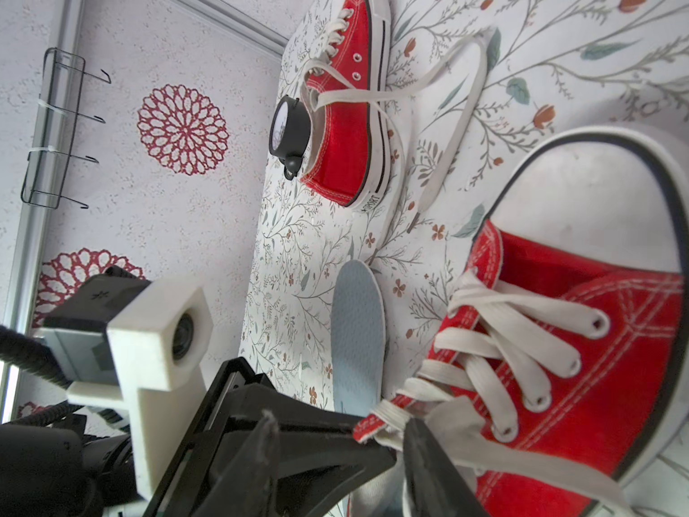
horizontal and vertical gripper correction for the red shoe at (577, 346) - 0.082 m right / 0.017 m up
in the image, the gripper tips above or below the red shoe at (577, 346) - below
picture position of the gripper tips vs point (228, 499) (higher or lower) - higher
